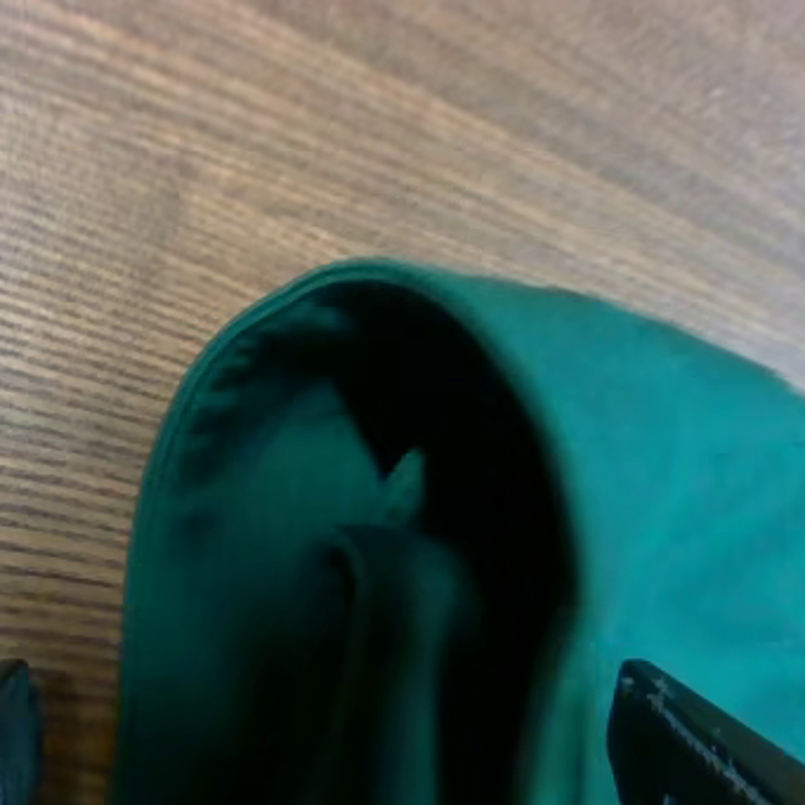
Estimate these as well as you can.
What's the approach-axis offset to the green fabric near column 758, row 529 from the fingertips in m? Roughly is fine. The green fabric is 0.07 m ahead.
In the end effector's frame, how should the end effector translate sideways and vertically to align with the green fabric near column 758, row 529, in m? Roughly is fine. It's 0.10 m to the right and 0.02 m down in the gripper's frame.
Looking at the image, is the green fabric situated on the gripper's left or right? Right, as far as I can tell.
